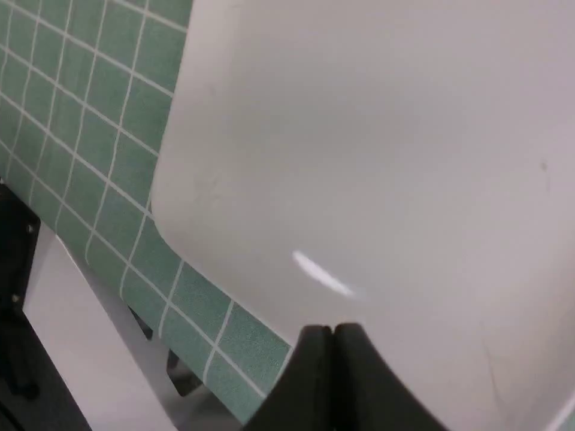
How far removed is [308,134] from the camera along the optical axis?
0.959 ft

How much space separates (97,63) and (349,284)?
0.876 feet

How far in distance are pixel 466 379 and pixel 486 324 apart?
0.027 metres

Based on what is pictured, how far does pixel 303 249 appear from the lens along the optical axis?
0.300 metres

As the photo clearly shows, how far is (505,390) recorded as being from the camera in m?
0.231

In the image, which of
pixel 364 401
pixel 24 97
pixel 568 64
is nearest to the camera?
pixel 364 401

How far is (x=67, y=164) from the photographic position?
460 mm

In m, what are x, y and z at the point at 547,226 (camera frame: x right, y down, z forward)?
(0.102, 0.004, 0.213)

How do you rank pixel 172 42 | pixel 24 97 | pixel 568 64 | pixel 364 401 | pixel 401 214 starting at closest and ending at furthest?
pixel 364 401
pixel 568 64
pixel 401 214
pixel 172 42
pixel 24 97

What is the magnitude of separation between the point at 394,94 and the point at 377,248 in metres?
0.074

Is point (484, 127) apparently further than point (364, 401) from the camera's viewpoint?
Yes

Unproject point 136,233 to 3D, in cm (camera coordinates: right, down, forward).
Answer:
(-11.2, 1.4, 40.4)

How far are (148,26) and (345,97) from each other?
171 mm

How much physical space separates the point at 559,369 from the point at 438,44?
14.6cm

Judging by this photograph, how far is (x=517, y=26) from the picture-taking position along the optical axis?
0.219m

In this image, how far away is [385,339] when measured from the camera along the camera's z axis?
26.8 cm

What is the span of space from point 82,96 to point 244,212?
19.2cm

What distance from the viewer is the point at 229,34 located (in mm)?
318

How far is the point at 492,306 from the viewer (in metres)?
0.230

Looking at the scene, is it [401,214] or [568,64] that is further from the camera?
[401,214]

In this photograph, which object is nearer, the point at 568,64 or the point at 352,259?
the point at 568,64

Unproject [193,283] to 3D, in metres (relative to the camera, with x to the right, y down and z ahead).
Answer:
(-0.064, 0.046, 0.367)

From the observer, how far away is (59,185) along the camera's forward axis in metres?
0.473
